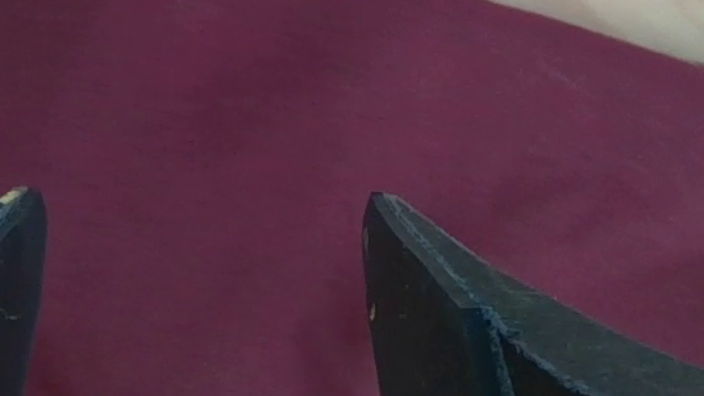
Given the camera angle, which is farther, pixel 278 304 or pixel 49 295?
pixel 278 304

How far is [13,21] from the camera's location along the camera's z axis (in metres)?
0.220

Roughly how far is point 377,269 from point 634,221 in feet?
0.668

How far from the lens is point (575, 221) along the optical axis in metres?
0.313

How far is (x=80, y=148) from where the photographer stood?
0.766 feet

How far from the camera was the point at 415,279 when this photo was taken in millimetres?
118

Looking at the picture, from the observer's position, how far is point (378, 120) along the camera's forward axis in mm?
271

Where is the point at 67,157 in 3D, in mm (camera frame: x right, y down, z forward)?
(-80, -11, 232)

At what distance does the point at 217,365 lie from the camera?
26.0 centimetres

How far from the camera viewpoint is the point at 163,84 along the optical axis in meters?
0.241

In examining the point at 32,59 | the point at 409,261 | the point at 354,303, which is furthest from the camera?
the point at 354,303

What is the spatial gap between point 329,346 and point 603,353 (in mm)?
191

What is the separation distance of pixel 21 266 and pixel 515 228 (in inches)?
8.09

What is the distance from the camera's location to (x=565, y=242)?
313mm

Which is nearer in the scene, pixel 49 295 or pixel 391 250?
pixel 391 250

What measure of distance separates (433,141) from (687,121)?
0.341 feet

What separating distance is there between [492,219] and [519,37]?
0.201 ft

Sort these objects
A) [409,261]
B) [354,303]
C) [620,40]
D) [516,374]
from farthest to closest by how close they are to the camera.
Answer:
[620,40]
[354,303]
[409,261]
[516,374]

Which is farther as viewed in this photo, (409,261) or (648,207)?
(648,207)

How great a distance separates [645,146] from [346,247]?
0.118m

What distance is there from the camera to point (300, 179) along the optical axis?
26.4cm

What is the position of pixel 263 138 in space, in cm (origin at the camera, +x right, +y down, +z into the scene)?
(-2.7, -1.8, 25.7)

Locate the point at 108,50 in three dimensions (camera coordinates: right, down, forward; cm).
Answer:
(-6.9, -4.1, 23.2)
